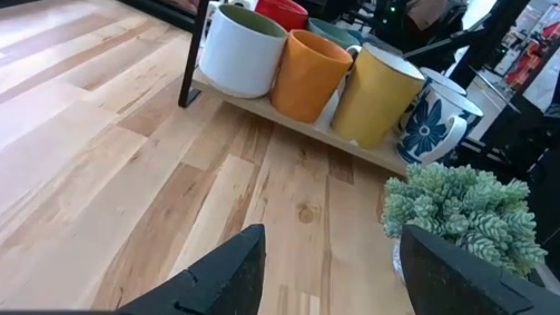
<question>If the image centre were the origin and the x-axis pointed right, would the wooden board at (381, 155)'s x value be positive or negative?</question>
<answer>positive</answer>
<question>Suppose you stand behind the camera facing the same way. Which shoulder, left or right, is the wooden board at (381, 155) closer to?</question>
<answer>right</answer>
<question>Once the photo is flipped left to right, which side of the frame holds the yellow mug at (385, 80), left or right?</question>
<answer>left</answer>
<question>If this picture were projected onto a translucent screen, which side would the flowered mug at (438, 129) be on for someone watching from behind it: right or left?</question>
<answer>left</answer>
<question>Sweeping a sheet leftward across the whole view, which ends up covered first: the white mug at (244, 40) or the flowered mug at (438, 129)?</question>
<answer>the flowered mug</answer>
